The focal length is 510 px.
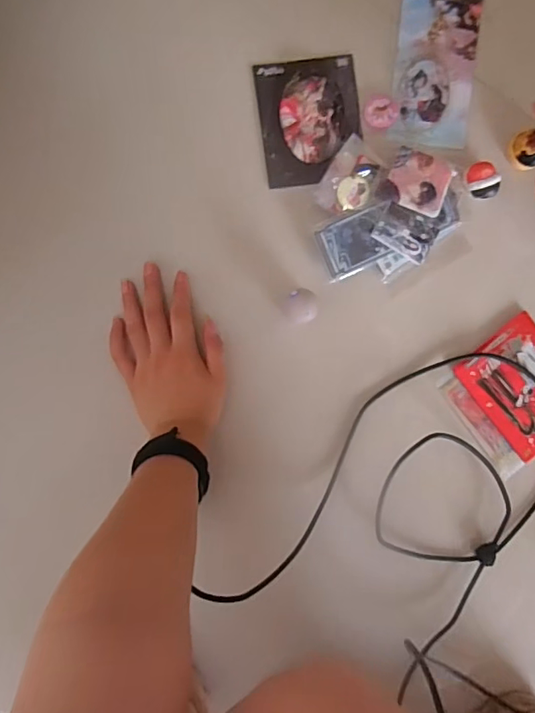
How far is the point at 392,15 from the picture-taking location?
1.596ft

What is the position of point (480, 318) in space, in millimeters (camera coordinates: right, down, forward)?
(219, -39, 513)

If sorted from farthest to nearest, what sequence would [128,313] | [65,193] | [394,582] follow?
[65,193]
[394,582]
[128,313]

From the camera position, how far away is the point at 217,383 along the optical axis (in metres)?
0.483

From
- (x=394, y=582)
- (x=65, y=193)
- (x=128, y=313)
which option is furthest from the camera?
(x=65, y=193)

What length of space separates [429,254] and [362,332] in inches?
4.15

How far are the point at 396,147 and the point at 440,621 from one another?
19.18 inches

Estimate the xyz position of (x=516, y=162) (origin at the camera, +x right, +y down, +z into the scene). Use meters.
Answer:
(0.248, -0.194, 0.496)

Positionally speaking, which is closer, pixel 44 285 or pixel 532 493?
pixel 532 493

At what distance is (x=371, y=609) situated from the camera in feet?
1.805

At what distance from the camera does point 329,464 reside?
515mm

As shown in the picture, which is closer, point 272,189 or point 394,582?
point 272,189

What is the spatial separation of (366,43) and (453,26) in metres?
0.087

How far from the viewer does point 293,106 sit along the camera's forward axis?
18.85 inches

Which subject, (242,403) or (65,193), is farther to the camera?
(65,193)

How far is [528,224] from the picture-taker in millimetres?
506

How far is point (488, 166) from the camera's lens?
1.578ft

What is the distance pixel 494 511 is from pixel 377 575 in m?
0.142

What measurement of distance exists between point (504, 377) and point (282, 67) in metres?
0.379

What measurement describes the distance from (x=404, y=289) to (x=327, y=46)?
0.251 metres

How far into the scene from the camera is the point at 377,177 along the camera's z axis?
1.580 ft

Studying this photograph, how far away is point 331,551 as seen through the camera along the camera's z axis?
1.852 ft

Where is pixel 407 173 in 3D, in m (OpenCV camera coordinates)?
(0.133, -0.174, 0.476)
